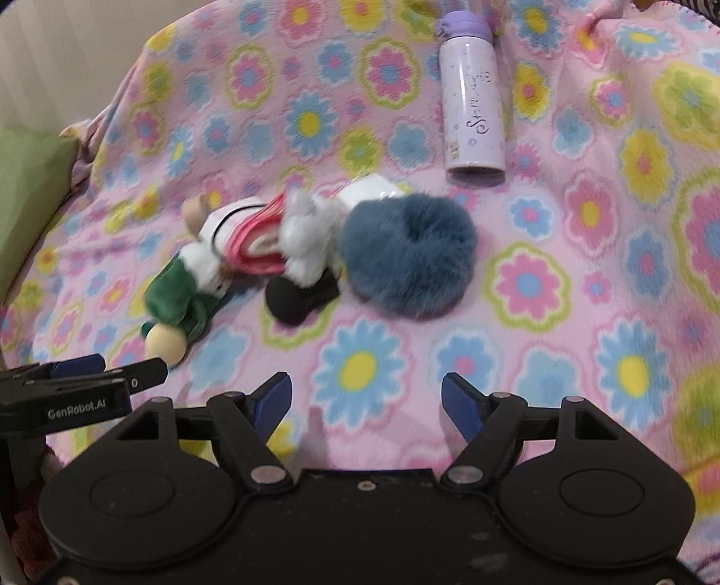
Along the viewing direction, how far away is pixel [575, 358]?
Roughly 7.3 inches from the viewpoint.
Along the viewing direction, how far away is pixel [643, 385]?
Roughly 6.3 inches from the viewpoint.
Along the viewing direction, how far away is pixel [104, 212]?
Roughly 15.6 inches from the viewpoint.
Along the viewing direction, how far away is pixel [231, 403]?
Roughly 3.4 inches from the viewpoint.
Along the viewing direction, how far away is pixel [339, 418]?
Roughly 7.9 inches from the viewpoint.
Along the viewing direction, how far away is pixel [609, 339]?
Roughly 7.4 inches from the viewpoint.
